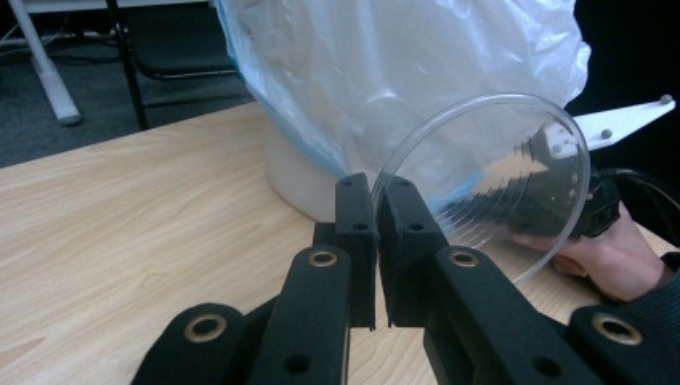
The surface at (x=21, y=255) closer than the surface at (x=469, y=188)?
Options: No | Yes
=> No
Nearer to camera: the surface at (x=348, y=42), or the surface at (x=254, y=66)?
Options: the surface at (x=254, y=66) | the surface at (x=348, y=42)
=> the surface at (x=348, y=42)
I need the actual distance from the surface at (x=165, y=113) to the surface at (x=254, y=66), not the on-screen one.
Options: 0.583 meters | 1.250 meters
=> 1.250 meters
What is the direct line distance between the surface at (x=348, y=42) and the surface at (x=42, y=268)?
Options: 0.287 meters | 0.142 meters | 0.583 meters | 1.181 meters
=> 0.287 meters
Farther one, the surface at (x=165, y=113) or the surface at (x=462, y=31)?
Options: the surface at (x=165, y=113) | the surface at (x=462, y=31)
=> the surface at (x=165, y=113)
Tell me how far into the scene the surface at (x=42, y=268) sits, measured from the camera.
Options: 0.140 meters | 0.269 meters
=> 0.269 meters
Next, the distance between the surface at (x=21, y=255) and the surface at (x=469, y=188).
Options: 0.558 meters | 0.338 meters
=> 0.338 meters
